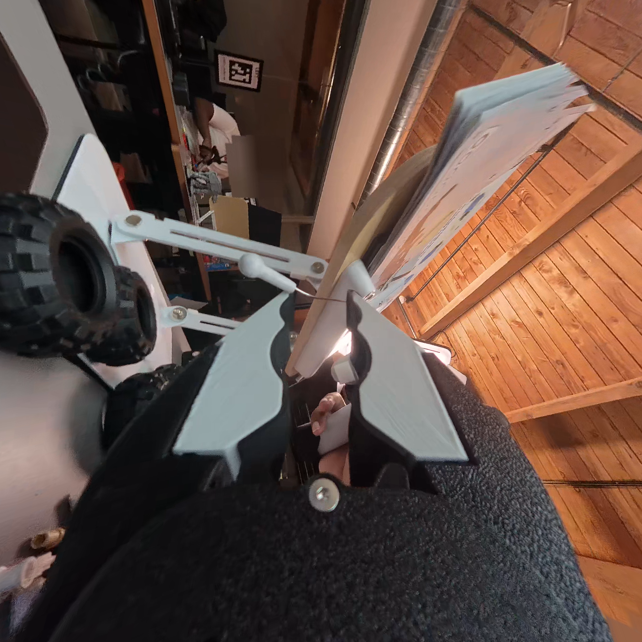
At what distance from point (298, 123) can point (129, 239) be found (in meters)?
4.076

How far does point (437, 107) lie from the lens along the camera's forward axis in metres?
3.219

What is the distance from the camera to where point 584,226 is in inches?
82.13

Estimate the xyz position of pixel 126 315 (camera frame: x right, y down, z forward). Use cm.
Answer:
(-9.8, -0.3, 13.6)

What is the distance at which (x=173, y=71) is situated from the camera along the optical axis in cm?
122.8

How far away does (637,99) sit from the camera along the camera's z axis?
175.0cm

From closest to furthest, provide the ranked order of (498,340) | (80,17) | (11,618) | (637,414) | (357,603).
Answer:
(357,603) < (11,618) < (80,17) < (637,414) < (498,340)

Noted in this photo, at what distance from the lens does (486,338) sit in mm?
3001

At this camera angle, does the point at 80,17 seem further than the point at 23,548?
Yes

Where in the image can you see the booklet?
[469, 194]

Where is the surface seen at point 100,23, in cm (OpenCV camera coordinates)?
(-131.1, -176.9, 160.4)

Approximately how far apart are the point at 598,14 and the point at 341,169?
263.3cm

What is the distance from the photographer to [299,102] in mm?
3230

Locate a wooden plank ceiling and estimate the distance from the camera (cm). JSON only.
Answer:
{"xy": [521, 312], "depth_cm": 261.7}

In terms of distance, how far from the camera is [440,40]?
217.4cm

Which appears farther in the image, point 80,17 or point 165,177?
point 80,17

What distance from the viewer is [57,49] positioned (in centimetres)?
15.9

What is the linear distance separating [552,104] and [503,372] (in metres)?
3.343

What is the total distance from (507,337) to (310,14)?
3.732 meters
